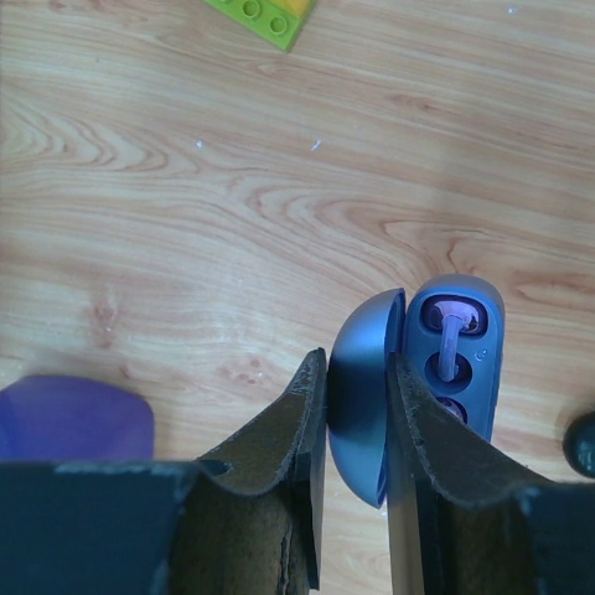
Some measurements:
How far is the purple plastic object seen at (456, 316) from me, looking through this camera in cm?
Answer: roughly 13.9 centimetres
